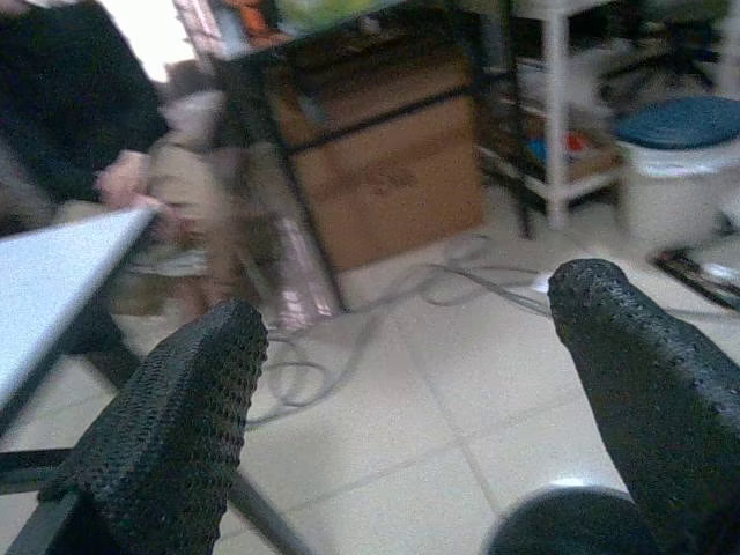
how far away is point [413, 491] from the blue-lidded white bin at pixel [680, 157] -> 35.6 in.
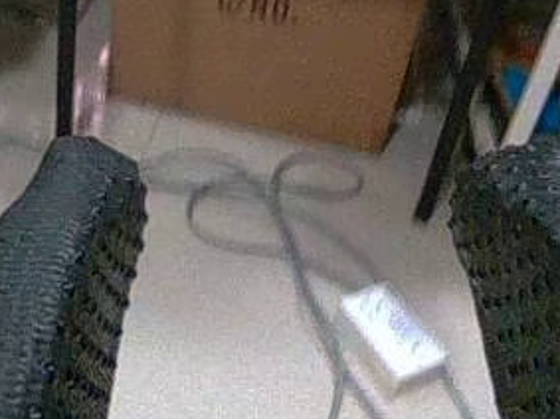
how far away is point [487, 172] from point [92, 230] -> 1.9 in.
